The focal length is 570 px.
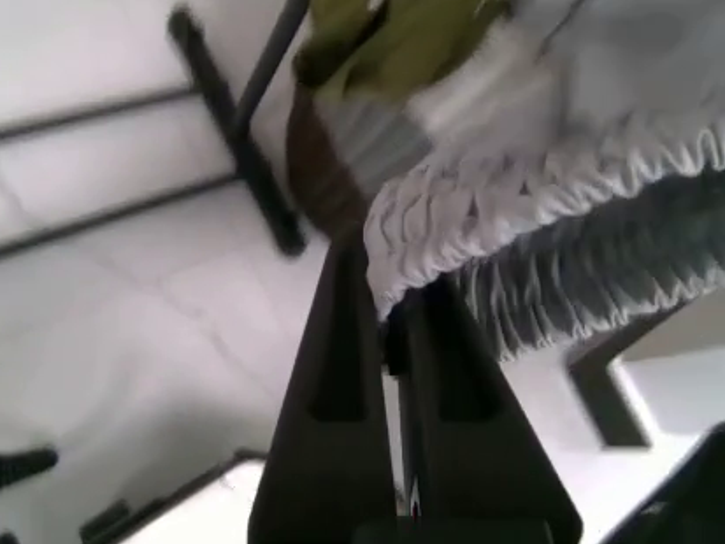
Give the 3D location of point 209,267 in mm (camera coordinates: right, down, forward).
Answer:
(-208, -7, 760)

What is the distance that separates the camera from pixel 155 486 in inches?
25.69

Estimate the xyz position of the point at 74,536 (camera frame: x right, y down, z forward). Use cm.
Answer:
(-31.4, 28.8, 60.2)

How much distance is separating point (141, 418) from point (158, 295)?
0.154m

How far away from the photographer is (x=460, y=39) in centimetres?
44.0

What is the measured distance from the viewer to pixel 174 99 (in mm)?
795

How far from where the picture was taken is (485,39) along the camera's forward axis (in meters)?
0.447

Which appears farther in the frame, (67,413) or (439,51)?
(67,413)

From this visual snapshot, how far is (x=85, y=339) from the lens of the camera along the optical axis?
2.180 ft

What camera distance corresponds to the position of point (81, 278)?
0.682 meters

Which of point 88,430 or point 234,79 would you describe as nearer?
point 88,430

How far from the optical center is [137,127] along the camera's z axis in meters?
0.764

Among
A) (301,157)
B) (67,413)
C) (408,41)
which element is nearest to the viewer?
(408,41)

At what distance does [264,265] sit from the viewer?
0.797 metres

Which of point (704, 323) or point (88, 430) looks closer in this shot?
point (88, 430)

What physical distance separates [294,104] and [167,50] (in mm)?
210

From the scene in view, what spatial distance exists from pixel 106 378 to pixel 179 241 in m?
0.200

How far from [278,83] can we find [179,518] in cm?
65.9

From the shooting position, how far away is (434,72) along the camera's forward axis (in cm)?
46.4

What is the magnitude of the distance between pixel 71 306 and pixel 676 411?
0.846m

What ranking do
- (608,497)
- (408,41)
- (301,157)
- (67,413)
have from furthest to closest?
(608,497) → (301,157) → (67,413) → (408,41)

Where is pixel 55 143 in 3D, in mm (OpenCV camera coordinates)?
(-400, -168, 708)

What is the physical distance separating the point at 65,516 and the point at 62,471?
48mm
